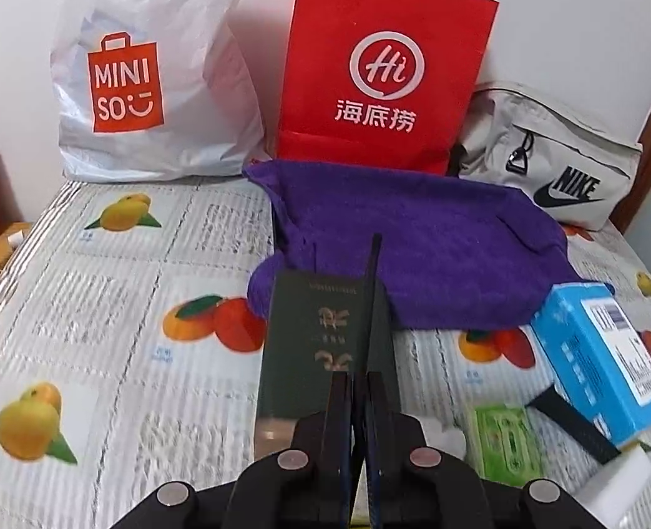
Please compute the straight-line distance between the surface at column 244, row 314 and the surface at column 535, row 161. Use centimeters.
42.9 centimetres

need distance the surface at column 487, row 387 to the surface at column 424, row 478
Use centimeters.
25.2 centimetres

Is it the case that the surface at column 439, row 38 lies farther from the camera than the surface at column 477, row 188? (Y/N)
N

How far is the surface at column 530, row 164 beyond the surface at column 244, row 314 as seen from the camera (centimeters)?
16.6 centimetres

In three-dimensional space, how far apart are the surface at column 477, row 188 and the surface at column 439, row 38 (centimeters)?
20.2 centimetres

